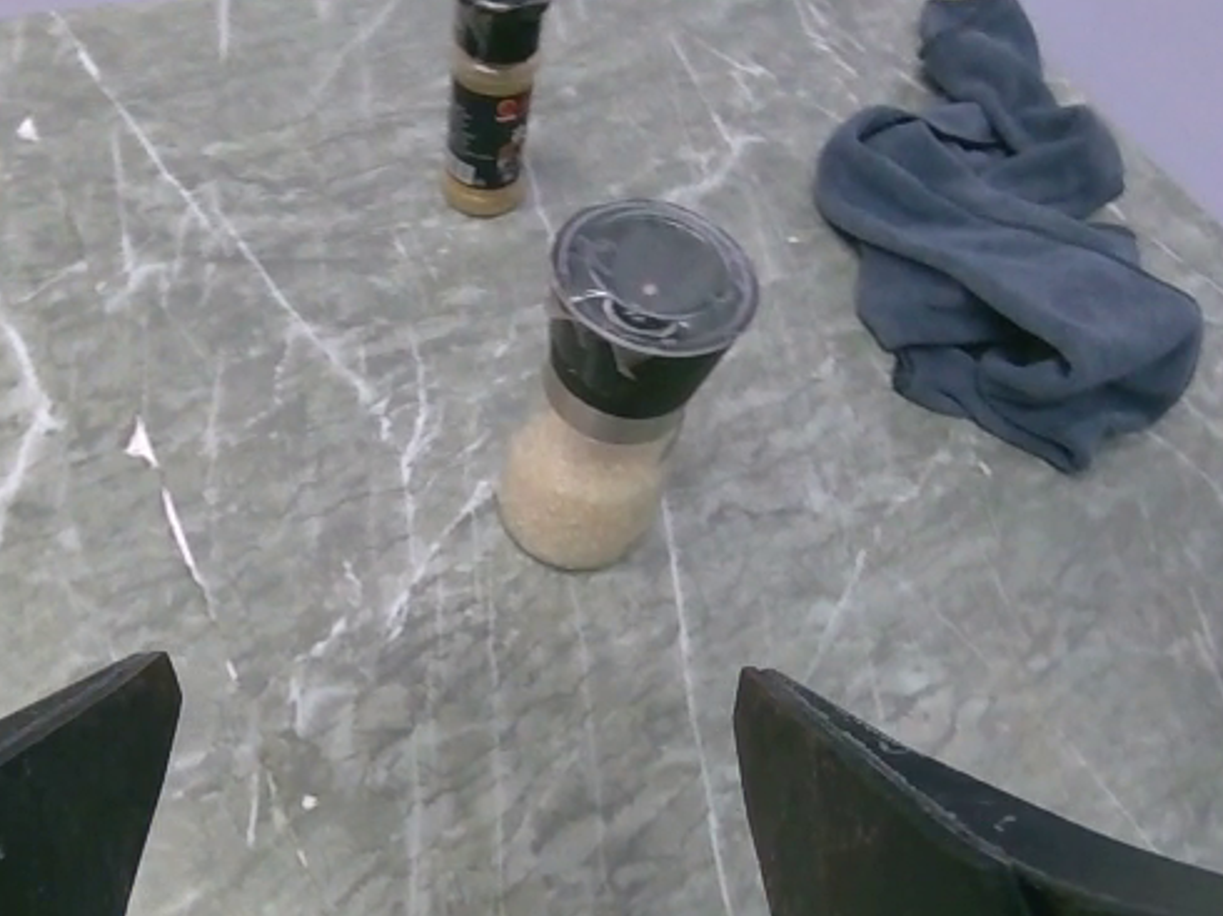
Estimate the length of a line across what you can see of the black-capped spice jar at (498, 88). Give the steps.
Physical span ≈ 3.3 cm
Edge pixels: (453, 86), (530, 91)
Apparent span = √((530 - 453)² + (91 - 86)²) = 77 px
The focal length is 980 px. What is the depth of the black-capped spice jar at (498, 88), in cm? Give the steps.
Distance = focal length × physical span / apparent span = 980 × 3.3 / 77 = 42.0 cm
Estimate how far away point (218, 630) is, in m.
0.353
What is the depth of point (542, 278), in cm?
46.1
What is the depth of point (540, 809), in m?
0.337
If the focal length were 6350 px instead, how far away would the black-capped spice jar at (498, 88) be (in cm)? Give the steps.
Distance = focal length × physical span / apparent span = 6350 × 3.3 / 77 = 272.1 cm
